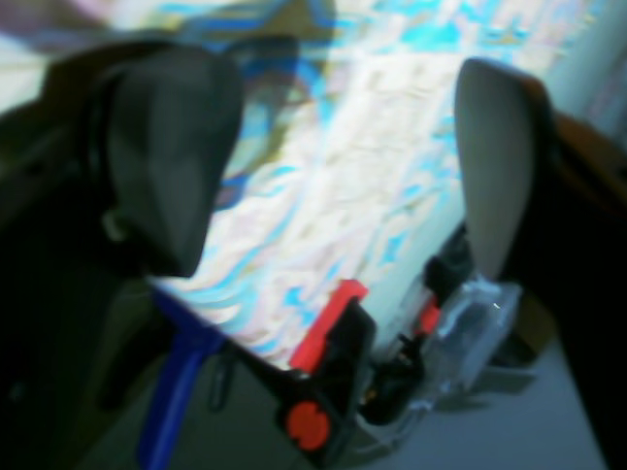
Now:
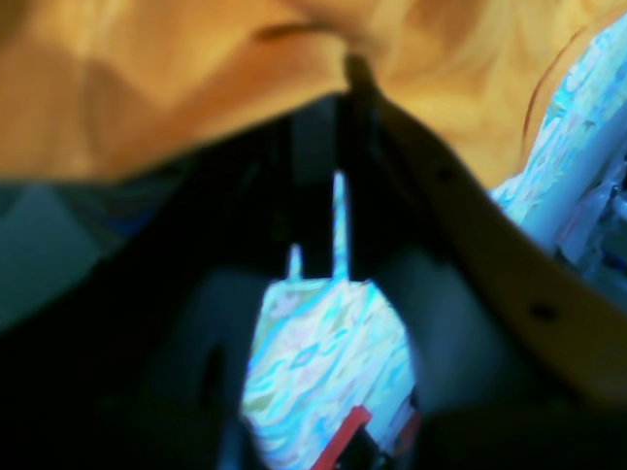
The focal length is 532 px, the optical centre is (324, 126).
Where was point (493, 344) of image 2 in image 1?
on the gripper
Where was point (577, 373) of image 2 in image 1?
on the gripper
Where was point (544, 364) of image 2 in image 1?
on the gripper
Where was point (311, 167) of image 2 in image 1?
moved
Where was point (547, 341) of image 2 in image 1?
on the gripper
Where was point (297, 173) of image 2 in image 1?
moved
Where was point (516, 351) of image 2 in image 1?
on the gripper
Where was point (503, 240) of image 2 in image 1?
on the gripper
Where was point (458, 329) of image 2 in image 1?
on the gripper
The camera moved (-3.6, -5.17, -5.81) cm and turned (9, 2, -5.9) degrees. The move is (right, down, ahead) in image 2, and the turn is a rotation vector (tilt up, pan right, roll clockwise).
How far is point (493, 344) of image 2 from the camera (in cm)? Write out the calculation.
Match in image 1: it moves with the camera, so can't triangulate
Depth ≈ 5.8 cm
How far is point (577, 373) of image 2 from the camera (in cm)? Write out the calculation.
Match in image 1: it moves with the camera, so can't triangulate
Depth ≈ 5.1 cm
